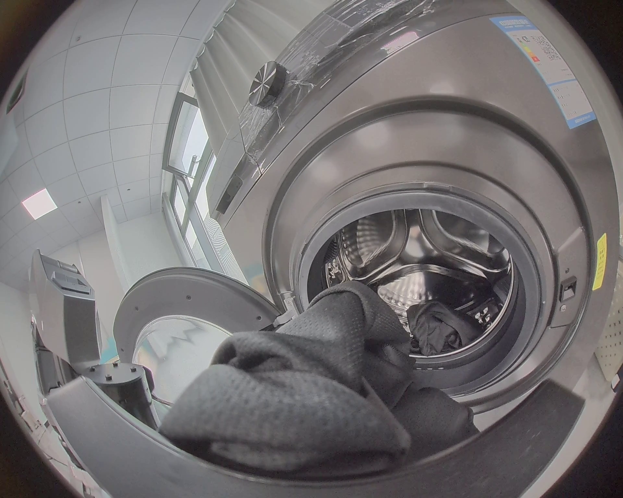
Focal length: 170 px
In the depth comparison of point (454, 300) and point (242, 155), the closer one is point (242, 155).
The Euclidean distance from point (174, 261) to point (430, 381) measures 4091mm.
The Euclidean distance from point (360, 257) to point (454, 300) measures 292mm.
Relative to the camera, point (346, 254) sits at a depth of 558mm.
Relative to the camera, point (360, 257) sits at a depth of 523mm.
From the viewpoint of this photo, point (174, 261) is 2909mm away.
In this image, the depth of point (430, 381) is roughly 193mm.
Point (346, 254) and point (182, 184) are 3049mm apart.
